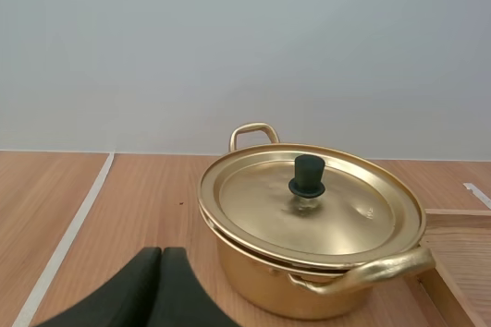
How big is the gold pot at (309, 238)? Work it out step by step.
Actual size ≈ 15.6 cm
Edge pixels: (199, 193), (419, 272)
Size in pixels = √((419 - 199)² + (272 - 193)²) = 234 px
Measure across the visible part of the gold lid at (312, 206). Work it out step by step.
Actual size ≈ 16.6 cm
Edge pixels: (207, 169), (416, 243)
Size in pixels = √((416 - 207)² + (243 - 169)²) = 222 px
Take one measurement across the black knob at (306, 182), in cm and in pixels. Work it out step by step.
Actual size ≈ 3.3 cm
Edge pixels: (306, 154), (306, 198)
Size in pixels = 198 - 154 = 44 px
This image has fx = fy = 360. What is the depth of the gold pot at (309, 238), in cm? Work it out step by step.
Depth = focal length × actual size / size in pixels = 360 × 15.6 / 234 = 24.0 cm
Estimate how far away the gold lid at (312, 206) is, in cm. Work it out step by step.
Depth = focal length × actual size / size in pixels = 360 × 16.6 / 222 = 26.9 cm
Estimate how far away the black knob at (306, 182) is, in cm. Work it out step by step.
Depth = focal length × actual size / size in pixels = 360 × 3.3 / 44 = 27.0 cm
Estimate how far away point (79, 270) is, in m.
0.311
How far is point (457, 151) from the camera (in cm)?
47.5
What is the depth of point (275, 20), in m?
0.405
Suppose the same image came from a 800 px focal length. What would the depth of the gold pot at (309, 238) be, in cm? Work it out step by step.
Depth = focal length × actual size / size in pixels = 800 × 15.6 / 234 = 53.3 cm
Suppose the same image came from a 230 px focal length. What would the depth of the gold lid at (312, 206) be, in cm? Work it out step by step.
Depth = focal length × actual size / size in pixels = 230 × 16.6 / 222 = 17.2 cm
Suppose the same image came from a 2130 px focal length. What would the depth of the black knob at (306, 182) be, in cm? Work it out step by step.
Depth = focal length × actual size / size in pixels = 2130 × 3.3 / 44 = 159.8 cm
